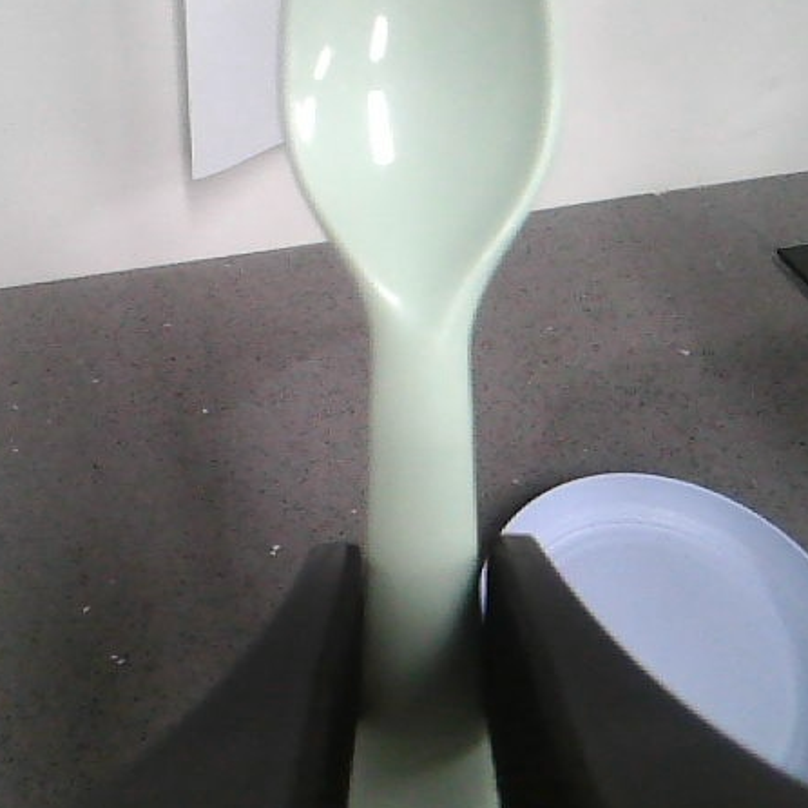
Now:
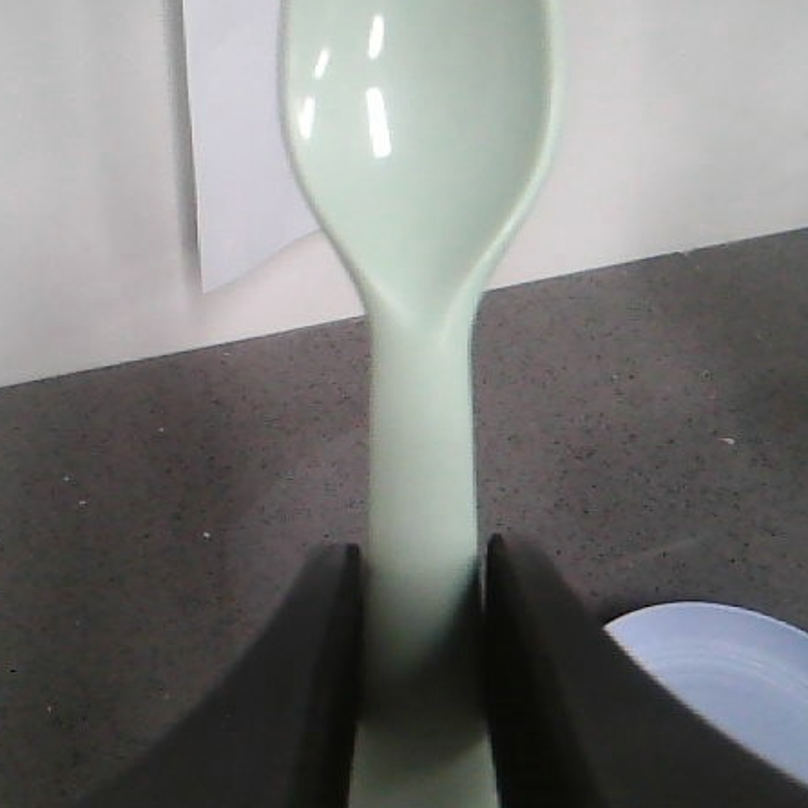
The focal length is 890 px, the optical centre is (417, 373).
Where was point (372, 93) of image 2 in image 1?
moved
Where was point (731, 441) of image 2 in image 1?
[686, 352]
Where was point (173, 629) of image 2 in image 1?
[172, 484]
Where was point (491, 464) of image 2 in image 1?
hidden
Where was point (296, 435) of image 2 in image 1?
[288, 334]
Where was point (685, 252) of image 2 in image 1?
[658, 193]
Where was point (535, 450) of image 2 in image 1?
[505, 354]
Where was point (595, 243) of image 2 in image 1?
[571, 179]
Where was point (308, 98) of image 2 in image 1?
moved
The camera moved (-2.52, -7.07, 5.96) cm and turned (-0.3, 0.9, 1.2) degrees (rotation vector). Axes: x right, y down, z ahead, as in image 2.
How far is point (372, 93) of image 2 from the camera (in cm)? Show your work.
Same point in image 1: it moved, so can't triangulate
Estimated depth ≈ 13.0 cm
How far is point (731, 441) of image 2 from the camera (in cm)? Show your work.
Same point in image 1: (686, 352)
Lens distortion: small
Corrected for the turn = (686, 352) rotated by (0.3, -0.9, -1.2) degrees = (670, 342)
Parallax in y = 342 - 441 = -99 px
Pixels from centre = 342 - 373 = -31 px
Depth = (focal length * move down - pixels from centre * move ahead) / parallax = (890 * (-7.07) - (-31) * 5.96) / (-99) = (-6292.3 - (-184.76)) / (-99) = -6107.54 / (-99) = 61.7 cm
